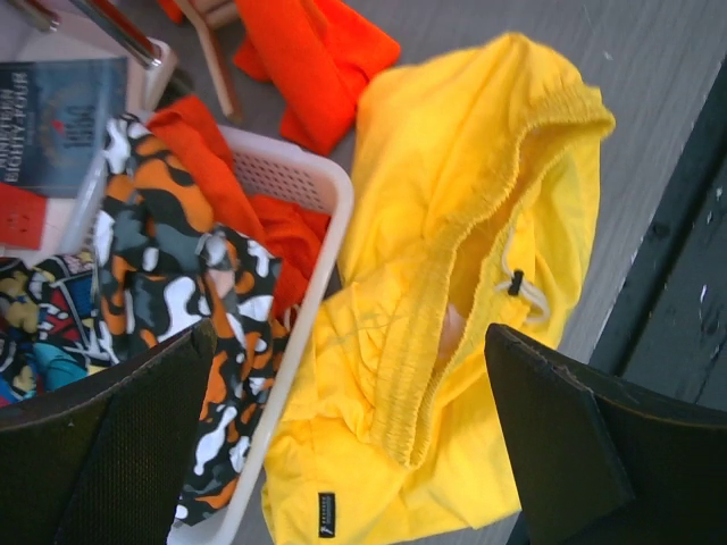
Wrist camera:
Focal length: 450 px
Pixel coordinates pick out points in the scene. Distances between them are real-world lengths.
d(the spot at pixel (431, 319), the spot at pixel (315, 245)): 128mm
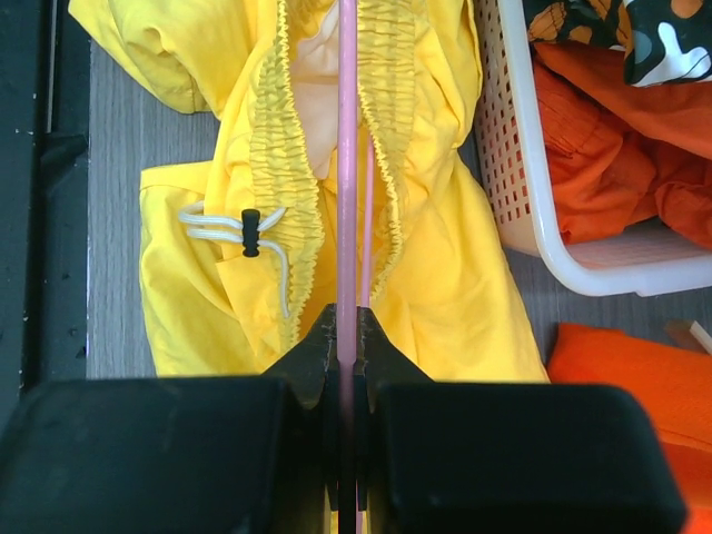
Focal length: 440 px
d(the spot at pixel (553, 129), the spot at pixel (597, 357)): 150mm
